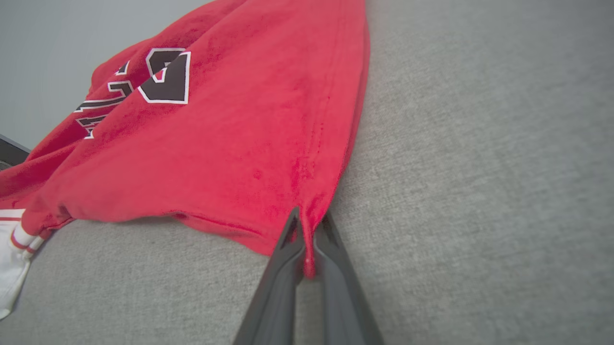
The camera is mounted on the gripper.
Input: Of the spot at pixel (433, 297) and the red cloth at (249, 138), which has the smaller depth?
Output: That's the spot at pixel (433, 297).
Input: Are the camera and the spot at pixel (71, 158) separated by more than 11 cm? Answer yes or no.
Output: Yes
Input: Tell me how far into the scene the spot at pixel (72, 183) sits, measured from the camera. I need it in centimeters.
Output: About 16.9 cm from the camera.
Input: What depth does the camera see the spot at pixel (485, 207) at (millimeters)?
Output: 70 mm.
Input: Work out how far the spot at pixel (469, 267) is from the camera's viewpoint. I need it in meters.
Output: Around 0.065 m.
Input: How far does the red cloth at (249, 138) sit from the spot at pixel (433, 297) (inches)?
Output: Roughly 4.2 in in a straight line.
